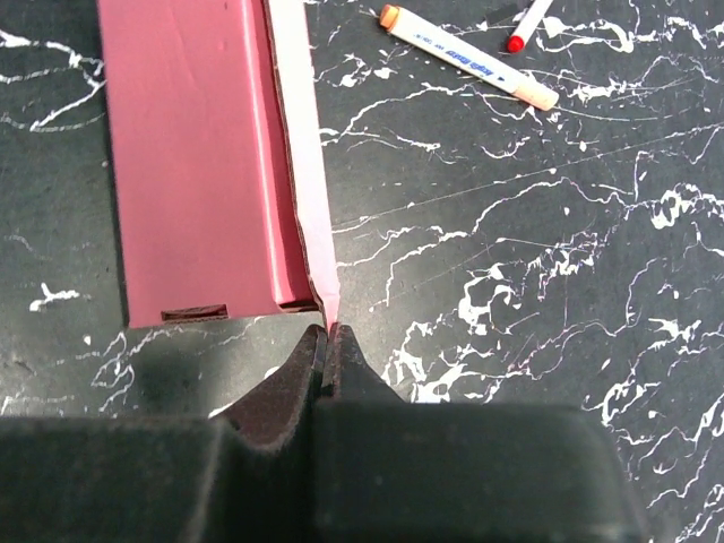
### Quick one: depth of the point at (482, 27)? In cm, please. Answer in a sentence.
Looking through the camera, the point at (482, 27) is about 28.9 centimetres away.

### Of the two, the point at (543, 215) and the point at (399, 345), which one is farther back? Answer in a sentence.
Comparing the point at (399, 345) and the point at (543, 215), the more distant object is the point at (543, 215).

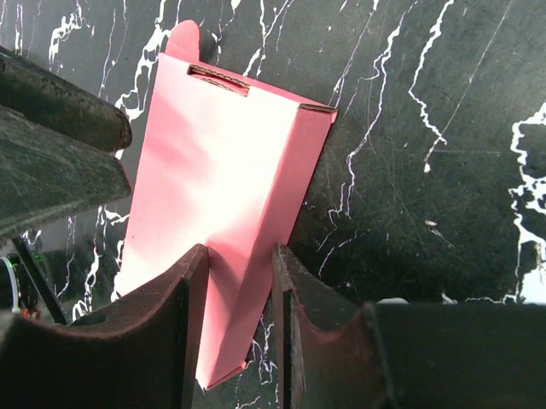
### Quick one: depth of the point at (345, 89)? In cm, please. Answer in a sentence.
Looking through the camera, the point at (345, 89) is about 13.6 centimetres away.

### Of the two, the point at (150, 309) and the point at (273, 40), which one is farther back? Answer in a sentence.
Comparing the point at (273, 40) and the point at (150, 309), the more distant object is the point at (273, 40).

